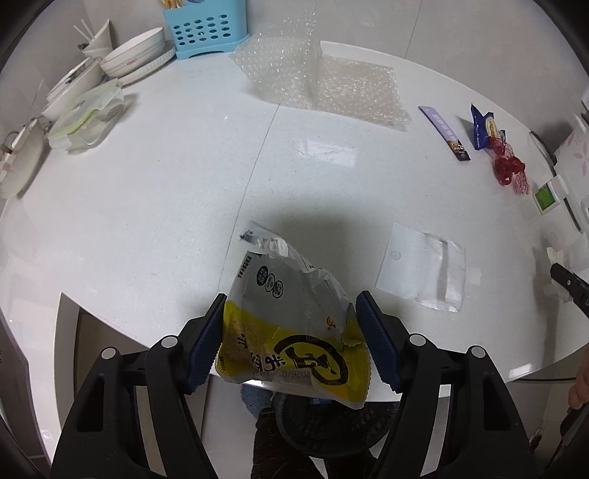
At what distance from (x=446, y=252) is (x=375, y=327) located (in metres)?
0.137

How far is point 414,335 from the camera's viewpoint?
0.237 ft

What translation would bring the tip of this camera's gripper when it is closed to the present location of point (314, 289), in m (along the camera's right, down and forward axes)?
(0.011, -0.011, -0.019)

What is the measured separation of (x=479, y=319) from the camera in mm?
147

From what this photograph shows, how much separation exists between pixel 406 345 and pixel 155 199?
0.227 meters

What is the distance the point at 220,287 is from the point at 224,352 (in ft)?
0.217

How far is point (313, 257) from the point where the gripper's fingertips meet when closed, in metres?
0.049

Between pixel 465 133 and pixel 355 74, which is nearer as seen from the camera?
pixel 465 133

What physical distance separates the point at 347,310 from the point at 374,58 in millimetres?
444

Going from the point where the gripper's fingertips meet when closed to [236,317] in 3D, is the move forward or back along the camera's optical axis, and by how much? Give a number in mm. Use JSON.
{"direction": "back", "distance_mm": 30}

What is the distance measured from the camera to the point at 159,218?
0.183 meters

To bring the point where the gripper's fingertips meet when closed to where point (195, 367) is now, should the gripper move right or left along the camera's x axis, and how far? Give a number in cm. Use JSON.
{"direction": "left", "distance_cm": 3.4}

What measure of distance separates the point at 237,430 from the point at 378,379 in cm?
105.8

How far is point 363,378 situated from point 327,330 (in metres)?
0.034

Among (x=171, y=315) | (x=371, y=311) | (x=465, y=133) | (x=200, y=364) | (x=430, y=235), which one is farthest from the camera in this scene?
(x=465, y=133)

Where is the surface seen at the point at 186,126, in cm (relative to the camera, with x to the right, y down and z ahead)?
(-12.7, -14.0, 22.6)

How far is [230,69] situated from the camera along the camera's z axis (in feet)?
0.911

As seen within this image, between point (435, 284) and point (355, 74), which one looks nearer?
point (435, 284)

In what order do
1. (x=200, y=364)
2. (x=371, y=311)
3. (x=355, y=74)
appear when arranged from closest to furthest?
(x=200, y=364) → (x=371, y=311) → (x=355, y=74)

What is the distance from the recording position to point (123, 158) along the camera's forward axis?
0.702 ft

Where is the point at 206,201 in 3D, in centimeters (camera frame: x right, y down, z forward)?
(-7.5, -3.6, 18.8)

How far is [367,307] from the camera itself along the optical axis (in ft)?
0.312

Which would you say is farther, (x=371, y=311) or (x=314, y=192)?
(x=314, y=192)

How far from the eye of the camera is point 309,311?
0.106 meters

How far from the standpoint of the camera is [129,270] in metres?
0.165

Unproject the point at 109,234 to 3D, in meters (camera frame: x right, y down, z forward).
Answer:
(-0.188, -0.009, 0.178)

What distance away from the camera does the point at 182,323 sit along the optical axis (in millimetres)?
152
